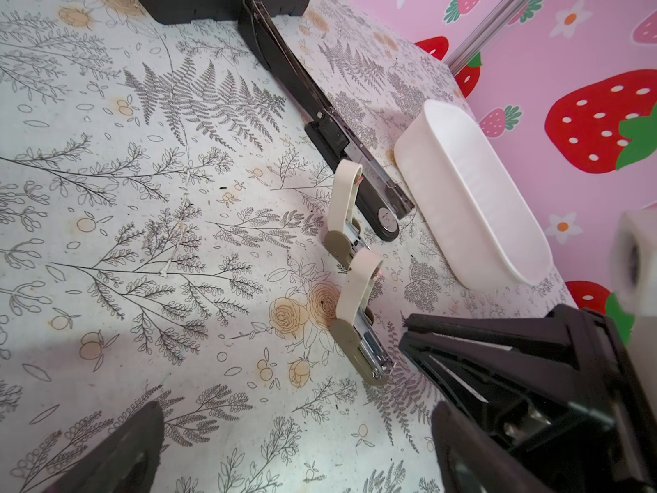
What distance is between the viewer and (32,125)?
0.155m

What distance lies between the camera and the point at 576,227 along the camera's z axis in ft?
2.123

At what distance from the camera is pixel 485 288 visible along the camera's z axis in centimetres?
35.2

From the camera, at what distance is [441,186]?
1.147 ft

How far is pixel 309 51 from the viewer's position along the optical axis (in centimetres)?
39.0

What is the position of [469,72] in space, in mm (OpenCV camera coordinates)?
(375, -436, 809)

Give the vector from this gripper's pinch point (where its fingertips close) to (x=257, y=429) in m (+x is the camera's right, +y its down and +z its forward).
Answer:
(-0.034, 0.052, 0.073)

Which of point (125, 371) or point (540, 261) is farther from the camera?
point (540, 261)

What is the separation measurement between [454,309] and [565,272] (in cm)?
48.8

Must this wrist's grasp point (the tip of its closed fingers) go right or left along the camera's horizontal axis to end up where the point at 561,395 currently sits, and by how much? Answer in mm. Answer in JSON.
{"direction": "right", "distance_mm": 115}

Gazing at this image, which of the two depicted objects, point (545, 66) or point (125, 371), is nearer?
point (125, 371)

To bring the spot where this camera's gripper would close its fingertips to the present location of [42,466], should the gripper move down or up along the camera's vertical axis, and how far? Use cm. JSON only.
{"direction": "down", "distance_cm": 3.7}

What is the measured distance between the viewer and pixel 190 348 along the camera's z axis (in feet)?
0.524

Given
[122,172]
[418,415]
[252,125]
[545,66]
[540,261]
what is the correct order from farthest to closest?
[545,66] > [540,261] > [252,125] > [418,415] > [122,172]

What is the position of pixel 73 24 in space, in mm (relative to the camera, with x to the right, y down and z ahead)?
(-196, -160, 198)

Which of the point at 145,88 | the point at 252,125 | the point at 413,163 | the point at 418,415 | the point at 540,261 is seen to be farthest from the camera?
the point at 540,261

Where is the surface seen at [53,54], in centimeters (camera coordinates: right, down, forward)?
(-19.5, -12.7, 18.1)

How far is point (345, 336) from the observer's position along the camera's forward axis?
217 mm

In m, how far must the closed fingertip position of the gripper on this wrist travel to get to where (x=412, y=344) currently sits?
0.103

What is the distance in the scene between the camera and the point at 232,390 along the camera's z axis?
164mm

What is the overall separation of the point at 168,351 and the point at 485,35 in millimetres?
953

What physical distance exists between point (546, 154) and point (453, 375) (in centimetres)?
70.0

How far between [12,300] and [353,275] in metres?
0.185

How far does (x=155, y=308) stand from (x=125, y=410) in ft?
0.170

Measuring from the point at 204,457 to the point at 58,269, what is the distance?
126 mm

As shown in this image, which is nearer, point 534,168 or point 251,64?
point 251,64

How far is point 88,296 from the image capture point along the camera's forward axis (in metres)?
0.139
